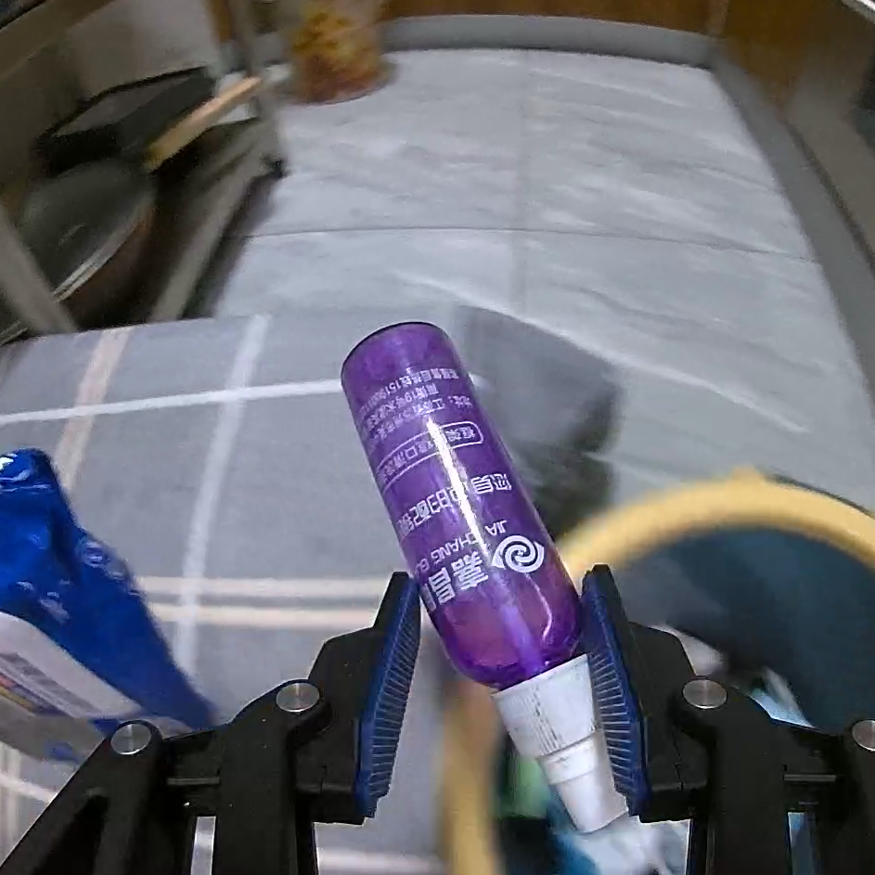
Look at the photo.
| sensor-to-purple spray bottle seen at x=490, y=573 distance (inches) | 4.4 |
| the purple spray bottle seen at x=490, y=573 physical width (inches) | 1.2 |
